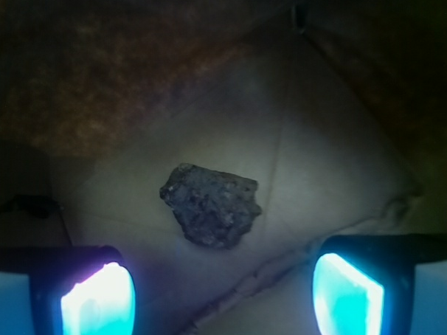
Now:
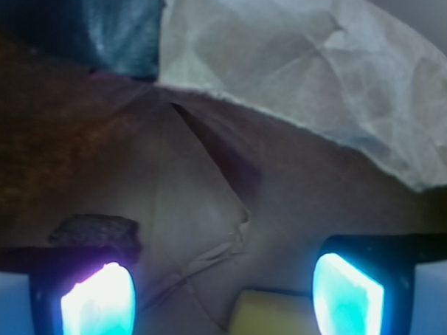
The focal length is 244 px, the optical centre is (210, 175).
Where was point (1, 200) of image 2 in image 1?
[83, 137]
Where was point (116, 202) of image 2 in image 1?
[225, 155]
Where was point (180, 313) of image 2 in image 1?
[298, 302]
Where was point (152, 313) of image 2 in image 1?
[263, 298]
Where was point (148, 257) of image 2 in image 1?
[264, 228]
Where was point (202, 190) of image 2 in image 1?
[340, 152]
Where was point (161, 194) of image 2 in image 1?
[284, 151]
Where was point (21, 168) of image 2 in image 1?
[115, 97]
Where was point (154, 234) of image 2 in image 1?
[273, 200]
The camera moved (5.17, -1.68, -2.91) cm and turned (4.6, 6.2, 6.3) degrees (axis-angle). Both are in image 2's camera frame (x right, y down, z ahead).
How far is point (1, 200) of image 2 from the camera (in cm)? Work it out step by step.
In image 1: (83, 137)
Lens distortion: too large to triangulate
Estimated depth: about 13.5 cm
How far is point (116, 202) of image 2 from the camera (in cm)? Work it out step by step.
In image 1: (225, 155)
Lens distortion: small
Without the rotation = (225, 155) rotated by (-4.6, -6.2, -6.3) degrees = (197, 175)
Disparity in x = 197 - 116 = 81 px
Pixels from centre = 197 - 210 = -13 px
Depth = (focal length * move right - pixels from centre * move ahead) / disparity = (244 * 5.17 - (-13) * (-2.91)) / 81 = (1261.48 - 37.83) / 81 = 1223.65 / 81 = 15.1 cm
